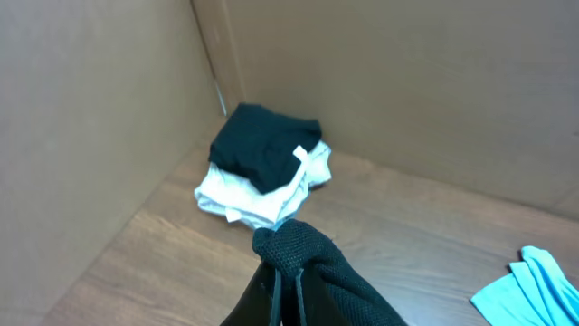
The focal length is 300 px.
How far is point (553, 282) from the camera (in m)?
0.584
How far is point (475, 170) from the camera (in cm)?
69.9
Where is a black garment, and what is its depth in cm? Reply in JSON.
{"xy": [260, 136], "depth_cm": 67.7}
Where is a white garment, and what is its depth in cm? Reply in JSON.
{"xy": [228, 196], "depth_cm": 65.5}
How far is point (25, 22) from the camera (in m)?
0.400
